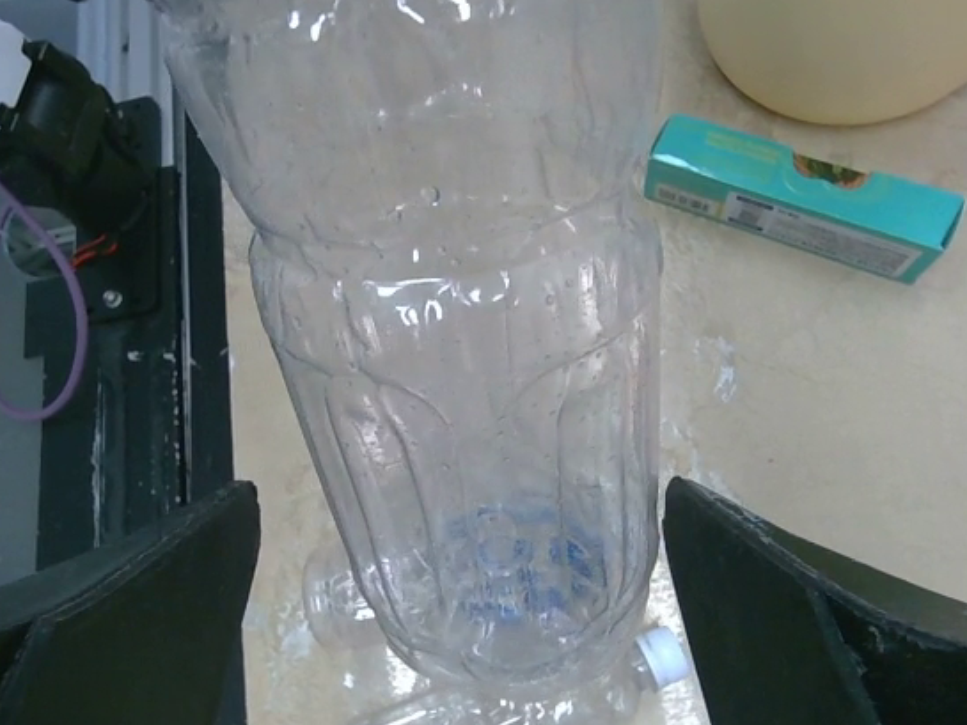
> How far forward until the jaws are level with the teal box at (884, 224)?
274 millimetres.
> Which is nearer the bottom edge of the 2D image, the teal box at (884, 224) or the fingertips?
The fingertips.
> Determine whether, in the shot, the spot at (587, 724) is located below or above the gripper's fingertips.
Below.
